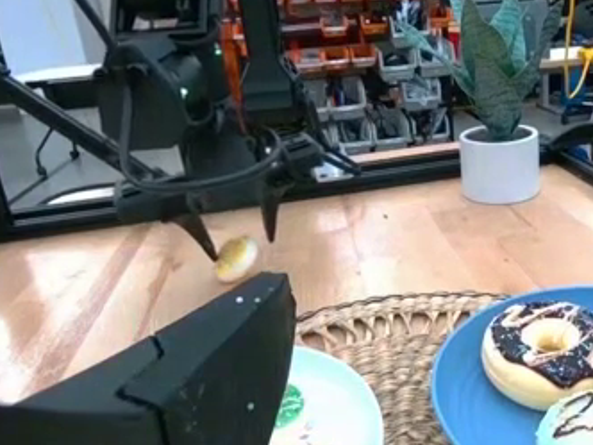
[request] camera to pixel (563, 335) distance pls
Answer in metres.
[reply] 0.323
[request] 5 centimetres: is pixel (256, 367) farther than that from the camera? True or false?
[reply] true
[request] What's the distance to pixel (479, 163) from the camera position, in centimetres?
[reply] 64.3
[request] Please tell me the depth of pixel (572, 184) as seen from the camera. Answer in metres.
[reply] 0.657
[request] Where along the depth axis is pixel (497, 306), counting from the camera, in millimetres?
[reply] 371
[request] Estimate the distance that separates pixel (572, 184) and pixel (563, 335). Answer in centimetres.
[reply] 39.4
